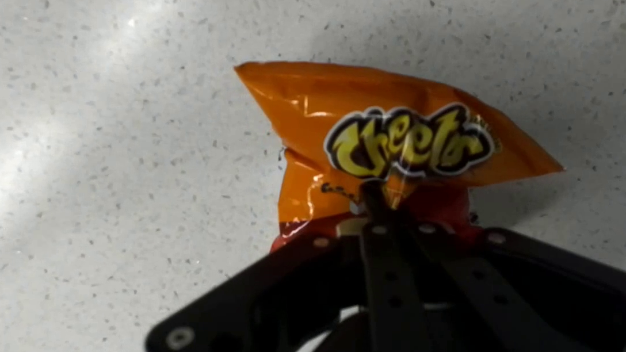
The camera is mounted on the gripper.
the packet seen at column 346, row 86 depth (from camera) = 14.4 cm
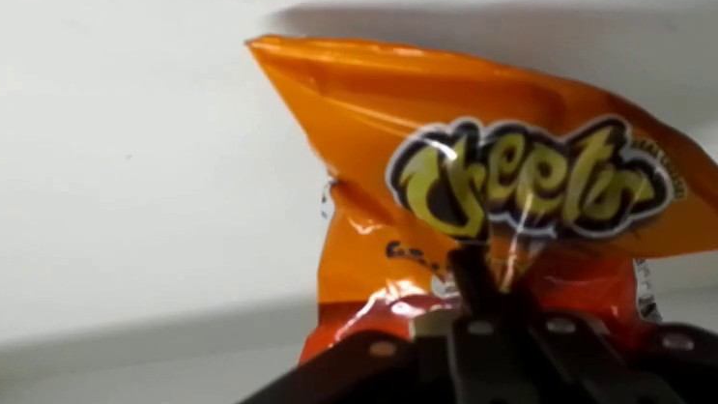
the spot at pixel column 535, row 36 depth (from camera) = 17.6 cm
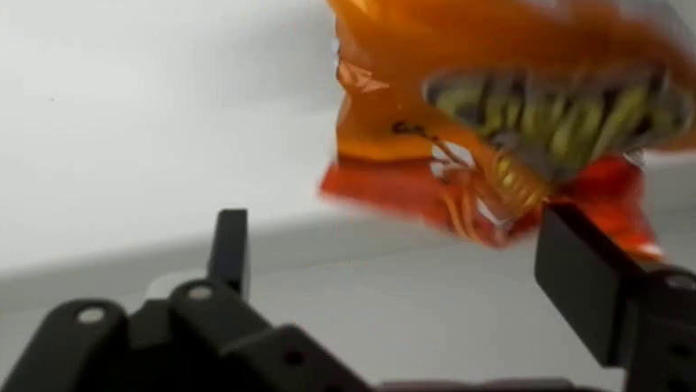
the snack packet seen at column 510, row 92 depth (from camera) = 16.1 cm
